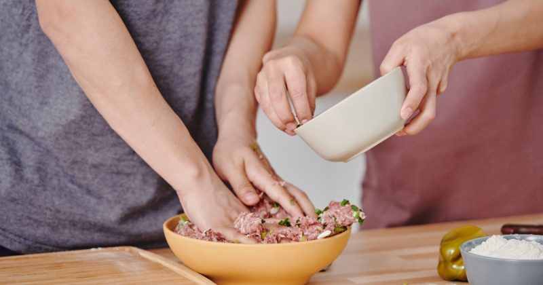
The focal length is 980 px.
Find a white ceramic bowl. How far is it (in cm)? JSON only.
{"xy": [358, 120], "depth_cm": 112.7}
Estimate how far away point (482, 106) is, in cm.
164.8
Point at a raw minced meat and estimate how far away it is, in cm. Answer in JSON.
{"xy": [282, 226], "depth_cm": 122.8}
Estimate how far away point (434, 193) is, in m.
1.690
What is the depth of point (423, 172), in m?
1.681
